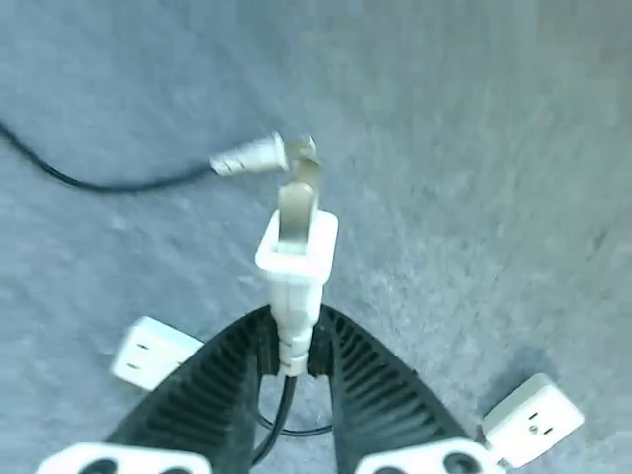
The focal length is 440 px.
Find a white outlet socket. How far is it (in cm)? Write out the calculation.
Position in the image: (148, 353)
Endpoints: (141, 387), (170, 326)
Span in pixels = √((170 − 141)² + (387 − 326)²) = 68 px
Real span ≈ 3.4 cm
Depth = focal length × real span ÷ span in pixels = 440 × 3.4 ÷ 68 = 22.0 cm
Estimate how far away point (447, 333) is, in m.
0.257
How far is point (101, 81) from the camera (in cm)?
22.5
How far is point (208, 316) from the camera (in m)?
0.245
